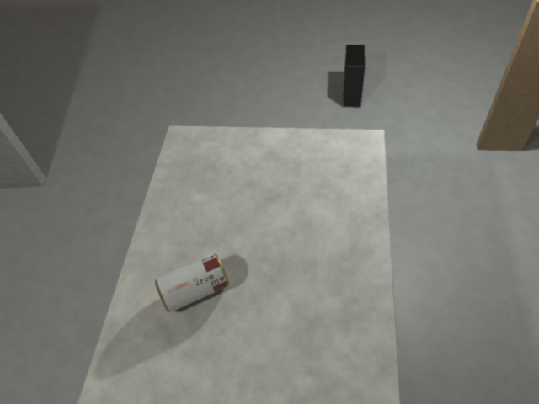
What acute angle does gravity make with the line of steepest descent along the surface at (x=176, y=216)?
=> 90 degrees.
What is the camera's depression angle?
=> 53 degrees.
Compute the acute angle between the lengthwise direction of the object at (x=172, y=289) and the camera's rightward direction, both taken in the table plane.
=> 25 degrees.
